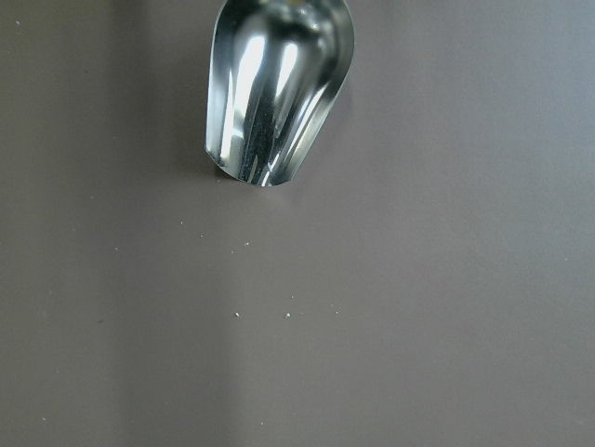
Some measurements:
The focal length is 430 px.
Tell me how far into the scene the spot at pixel x=254, y=138 sits, measured from the camera. Use inches.
12.4 inches
How far away does the shiny metal scoop at x=277, y=88 sit from the point where this was shot in inches?
12.2 inches
Estimate the distance from the camera to the spot at pixel x=482, y=121. Use inches.
13.3 inches
